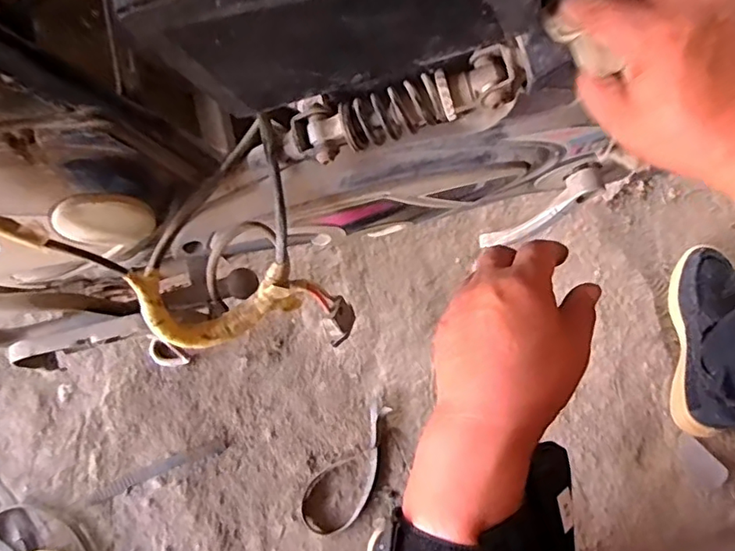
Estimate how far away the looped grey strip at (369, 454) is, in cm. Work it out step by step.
Opposite edges: (392, 409), (303, 522)
Actual size: about 19.7 cm
Apparent size = sqrt((392 - 303)^2 + (522 - 409)^2) = 144 px
Focal length: about 550 px
Distance from the camera = focal length * actual size / apparent size = 550 * 19.7 / 144 = 75.2 cm
